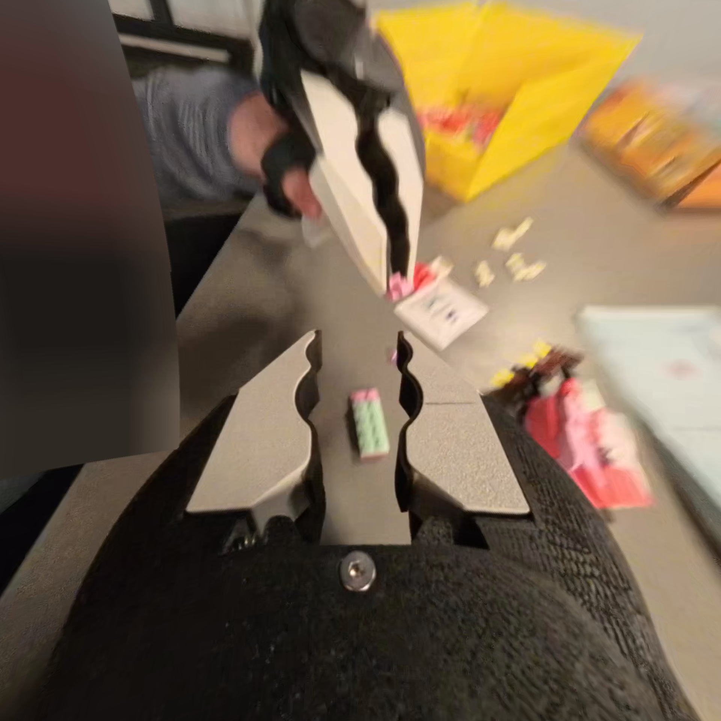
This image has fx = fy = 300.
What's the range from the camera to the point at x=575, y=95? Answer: Approximately 0.338 m
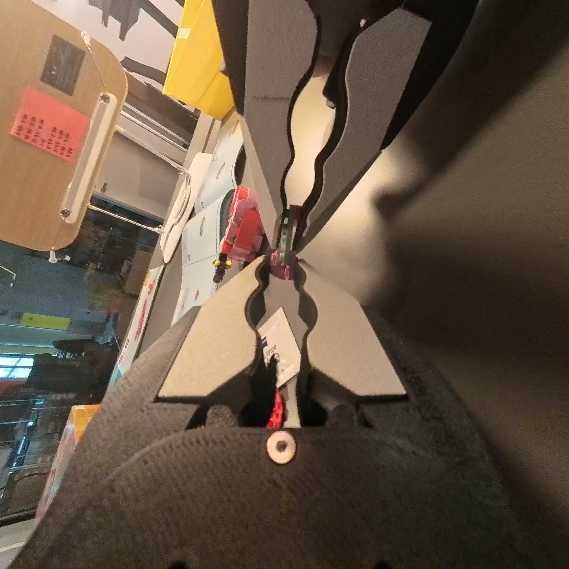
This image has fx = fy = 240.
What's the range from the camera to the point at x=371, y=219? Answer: Approximately 0.146 m
